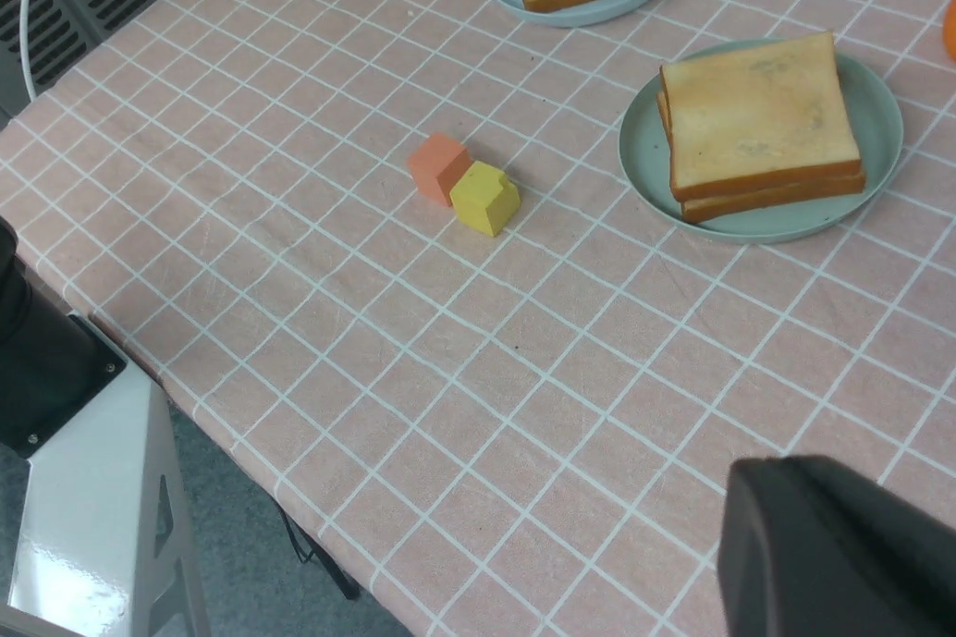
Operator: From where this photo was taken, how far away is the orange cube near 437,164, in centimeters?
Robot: 62.1 cm.
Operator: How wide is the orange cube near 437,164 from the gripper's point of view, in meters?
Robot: 0.042 m.
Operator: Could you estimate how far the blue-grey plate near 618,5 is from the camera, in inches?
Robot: 27.4 in.
